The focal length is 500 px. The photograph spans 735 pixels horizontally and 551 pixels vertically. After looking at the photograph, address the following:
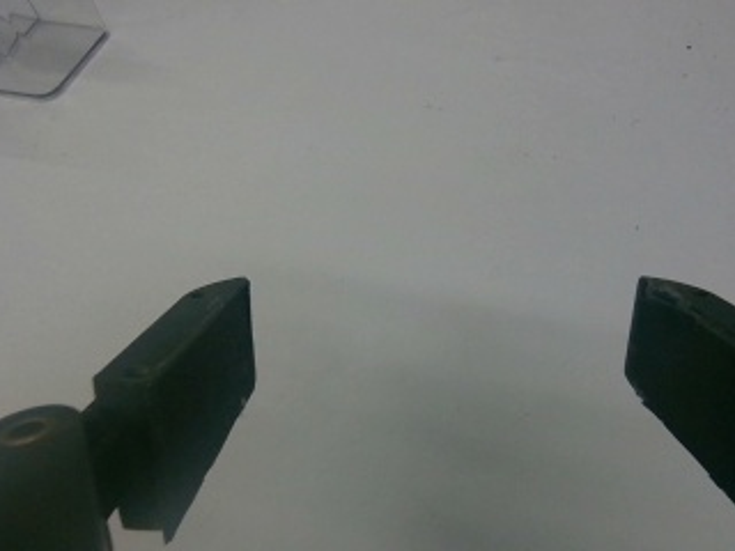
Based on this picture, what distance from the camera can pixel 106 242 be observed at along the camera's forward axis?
201 millimetres

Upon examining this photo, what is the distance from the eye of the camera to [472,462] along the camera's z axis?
5.91 inches

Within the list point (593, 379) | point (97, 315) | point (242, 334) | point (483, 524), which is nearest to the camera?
point (242, 334)

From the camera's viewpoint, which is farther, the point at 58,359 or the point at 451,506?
the point at 58,359

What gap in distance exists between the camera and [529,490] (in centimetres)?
14.5

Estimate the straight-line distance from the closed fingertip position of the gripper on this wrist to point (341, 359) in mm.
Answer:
67

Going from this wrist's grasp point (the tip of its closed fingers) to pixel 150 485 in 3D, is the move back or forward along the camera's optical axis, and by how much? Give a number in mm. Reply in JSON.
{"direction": "back", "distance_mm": 46}

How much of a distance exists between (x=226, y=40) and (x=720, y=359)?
0.28 meters

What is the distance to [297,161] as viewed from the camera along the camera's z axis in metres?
0.22

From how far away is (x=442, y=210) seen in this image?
20.2 cm

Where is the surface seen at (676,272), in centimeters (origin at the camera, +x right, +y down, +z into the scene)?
(11.7, -0.1, 18.2)

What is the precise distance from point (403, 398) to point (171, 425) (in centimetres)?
10.3

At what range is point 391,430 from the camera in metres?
0.16

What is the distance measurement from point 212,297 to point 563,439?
0.12 m

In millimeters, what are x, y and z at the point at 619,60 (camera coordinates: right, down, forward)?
(130, -111, 249)

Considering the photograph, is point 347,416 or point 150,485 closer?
point 150,485

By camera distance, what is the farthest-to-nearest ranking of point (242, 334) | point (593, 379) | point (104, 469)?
point (593, 379) > point (242, 334) > point (104, 469)

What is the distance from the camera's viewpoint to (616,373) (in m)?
0.16

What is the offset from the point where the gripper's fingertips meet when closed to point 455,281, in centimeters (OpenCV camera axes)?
(1.8, -0.4, 7.3)

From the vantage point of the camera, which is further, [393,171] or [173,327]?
[393,171]

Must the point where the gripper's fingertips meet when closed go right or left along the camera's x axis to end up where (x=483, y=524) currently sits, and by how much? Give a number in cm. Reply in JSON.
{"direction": "right", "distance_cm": 1.8}

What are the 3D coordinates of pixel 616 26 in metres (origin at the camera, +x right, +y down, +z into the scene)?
(0.137, -0.137, 0.265)

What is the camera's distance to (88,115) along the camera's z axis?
9.54 inches

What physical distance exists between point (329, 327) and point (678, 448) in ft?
0.39

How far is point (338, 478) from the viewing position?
14.9 centimetres

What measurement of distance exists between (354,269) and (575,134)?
122 millimetres
